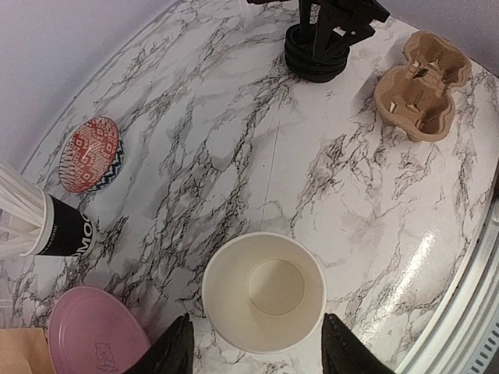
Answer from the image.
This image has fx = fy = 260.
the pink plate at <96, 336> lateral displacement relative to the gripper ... 21.9 centimetres left
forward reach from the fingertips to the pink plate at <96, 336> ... 10.8 centimetres
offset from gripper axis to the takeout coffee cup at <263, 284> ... 0.9 centimetres right, then 11.8 centimetres down
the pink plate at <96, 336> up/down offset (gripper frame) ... 21.0 centimetres down
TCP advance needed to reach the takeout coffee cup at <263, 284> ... 14.6 centimetres
